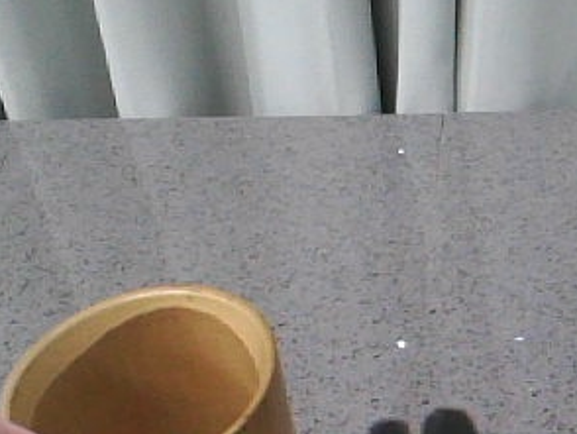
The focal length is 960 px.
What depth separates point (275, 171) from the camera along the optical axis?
24.39 inches

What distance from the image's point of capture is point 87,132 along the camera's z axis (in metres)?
0.695

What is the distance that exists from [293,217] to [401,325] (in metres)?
0.120

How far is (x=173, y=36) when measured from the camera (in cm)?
67.9

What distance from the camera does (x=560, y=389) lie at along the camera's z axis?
0.431 metres

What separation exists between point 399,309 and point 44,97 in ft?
1.180

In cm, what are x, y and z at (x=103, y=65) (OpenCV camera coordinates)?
(-13.5, -11.2, 74.3)

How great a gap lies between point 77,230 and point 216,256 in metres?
0.093

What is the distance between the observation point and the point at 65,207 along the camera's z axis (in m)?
0.617

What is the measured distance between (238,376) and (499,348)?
180mm

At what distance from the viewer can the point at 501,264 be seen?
51.2 centimetres

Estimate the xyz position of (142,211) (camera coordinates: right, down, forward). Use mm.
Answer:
(-88, -3, 604)

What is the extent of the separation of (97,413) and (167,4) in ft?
1.310

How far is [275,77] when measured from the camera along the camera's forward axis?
682 mm

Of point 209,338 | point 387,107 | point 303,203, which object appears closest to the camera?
point 209,338

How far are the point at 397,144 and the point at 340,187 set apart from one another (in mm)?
60

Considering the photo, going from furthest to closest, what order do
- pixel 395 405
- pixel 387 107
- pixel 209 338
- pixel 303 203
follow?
pixel 387 107, pixel 303 203, pixel 395 405, pixel 209 338

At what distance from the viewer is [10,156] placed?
0.679 meters

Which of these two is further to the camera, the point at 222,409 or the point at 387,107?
the point at 387,107

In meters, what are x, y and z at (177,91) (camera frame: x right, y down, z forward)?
(-0.077, -0.088, 0.698)

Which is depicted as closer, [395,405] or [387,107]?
[395,405]

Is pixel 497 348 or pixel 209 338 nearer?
pixel 209 338

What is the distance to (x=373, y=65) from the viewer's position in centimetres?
65.9
